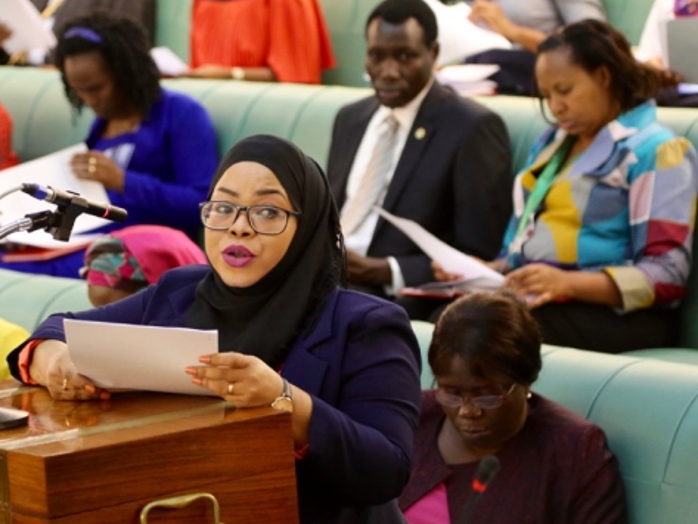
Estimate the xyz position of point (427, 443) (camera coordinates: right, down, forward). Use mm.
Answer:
(129, 300, 5643)

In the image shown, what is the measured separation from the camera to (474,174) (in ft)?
24.8

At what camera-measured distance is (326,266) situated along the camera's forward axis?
4422 millimetres

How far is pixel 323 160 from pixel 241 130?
57 centimetres

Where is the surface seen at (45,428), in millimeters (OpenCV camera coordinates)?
(-321, 176, 3602)

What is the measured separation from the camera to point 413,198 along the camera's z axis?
7.72 m

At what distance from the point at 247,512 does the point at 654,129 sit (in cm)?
358

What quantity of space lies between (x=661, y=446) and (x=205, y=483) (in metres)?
1.92

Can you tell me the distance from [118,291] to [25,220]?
265 cm

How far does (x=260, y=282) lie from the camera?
4.33 meters

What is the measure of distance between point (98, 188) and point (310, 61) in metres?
2.30

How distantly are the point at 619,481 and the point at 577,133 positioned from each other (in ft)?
6.26

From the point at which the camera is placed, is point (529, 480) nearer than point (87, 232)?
Yes

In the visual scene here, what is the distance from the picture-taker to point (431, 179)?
767 centimetres

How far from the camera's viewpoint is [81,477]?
10.9ft

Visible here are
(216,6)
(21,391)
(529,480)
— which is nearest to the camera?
(21,391)

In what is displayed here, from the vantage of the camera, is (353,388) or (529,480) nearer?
(353,388)

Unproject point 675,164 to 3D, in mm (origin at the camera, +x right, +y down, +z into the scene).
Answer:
(657, -196, 6886)

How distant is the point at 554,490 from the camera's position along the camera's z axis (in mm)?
5366

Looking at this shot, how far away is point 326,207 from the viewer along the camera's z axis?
441 cm

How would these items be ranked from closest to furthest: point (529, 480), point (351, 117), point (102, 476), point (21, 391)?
point (102, 476)
point (21, 391)
point (529, 480)
point (351, 117)

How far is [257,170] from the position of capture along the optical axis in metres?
4.27

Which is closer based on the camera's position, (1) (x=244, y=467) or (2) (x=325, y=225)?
(1) (x=244, y=467)
